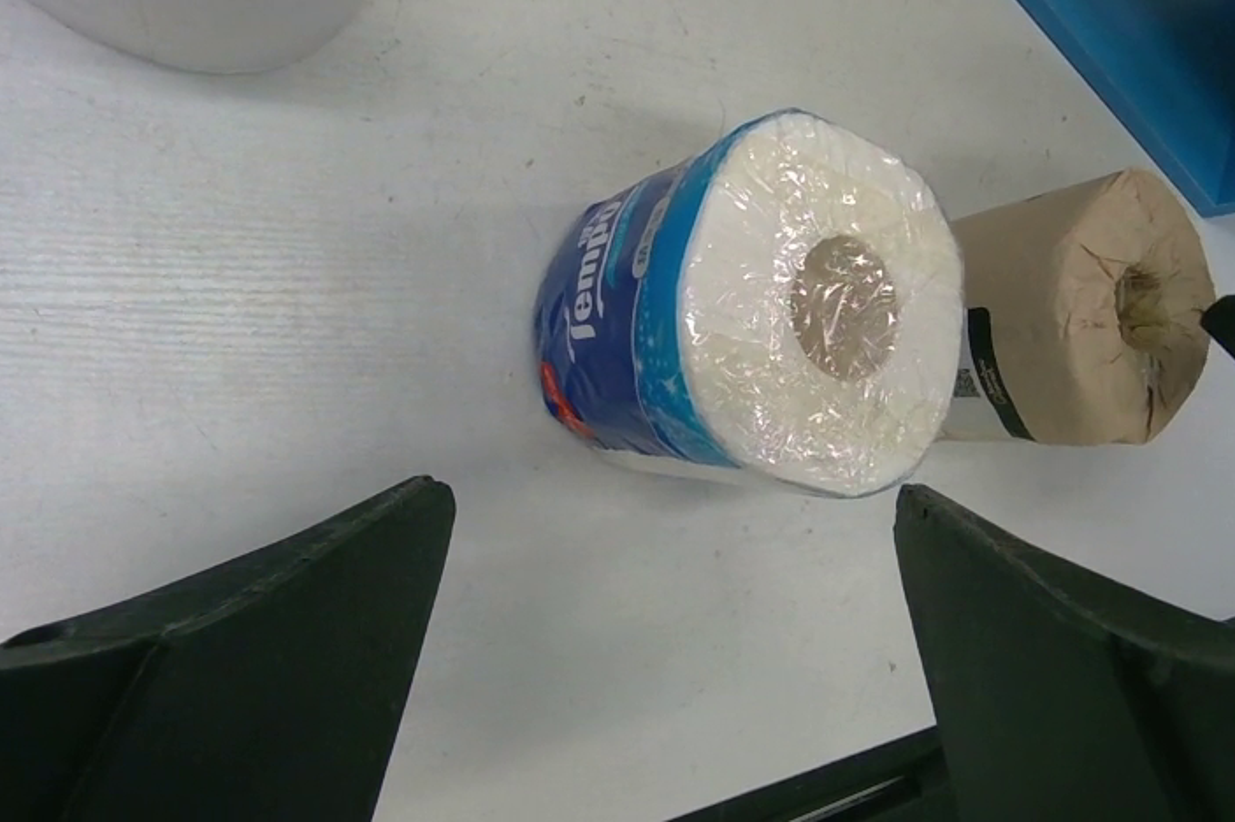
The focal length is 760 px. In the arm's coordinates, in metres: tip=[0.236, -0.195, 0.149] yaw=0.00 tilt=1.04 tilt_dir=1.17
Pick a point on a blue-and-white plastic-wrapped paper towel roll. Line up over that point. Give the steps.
Blue-and-white plastic-wrapped paper towel roll: pixel (763, 304)
Spot straight below the gripper: (464, 467)
Gap right in the image ≈ 0.045 m
Gap up in the image ≈ 0.046 m
Image right, in the arm's axes = (cos(yaw), sin(yaw)) = (cos(0.00), sin(0.00)) = (1.000, 0.000)
Image up, in the arm's axes = (-sin(yaw), cos(yaw)) = (0.000, 1.000)
Move = gap right * image right + gap up * image up = 0.045 * (1.000, 0.000) + 0.046 * (0.000, 1.000) = (0.045, 0.046) m
Goal = tip + move = (0.236, -0.195) + (0.045, 0.046) = (0.281, -0.149) m
Length of the move = sqrt(0.045^2 + 0.046^2) = 0.064 m
Lined up already (within 0.02 m)? 0.064 >= 0.02, so no
